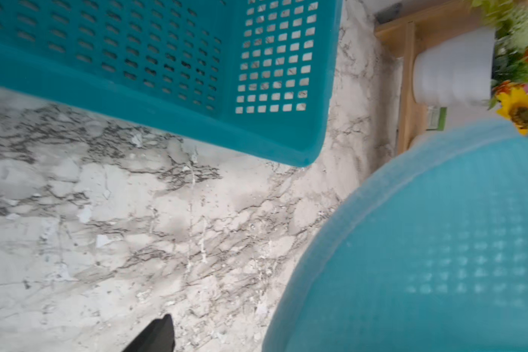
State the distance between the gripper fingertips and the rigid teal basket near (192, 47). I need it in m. about 0.233 m
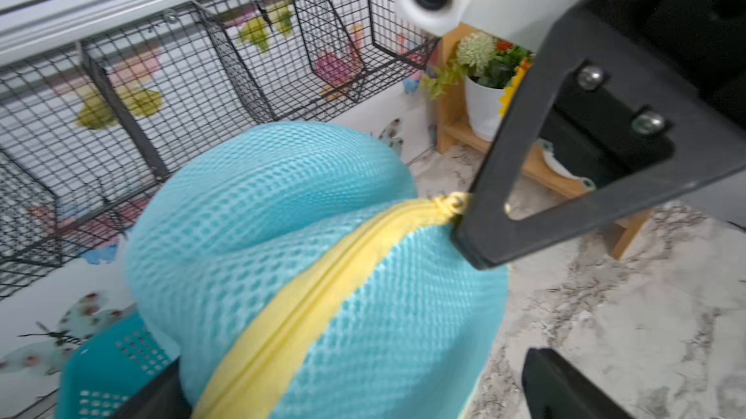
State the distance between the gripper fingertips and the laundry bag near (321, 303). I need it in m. about 0.037 m
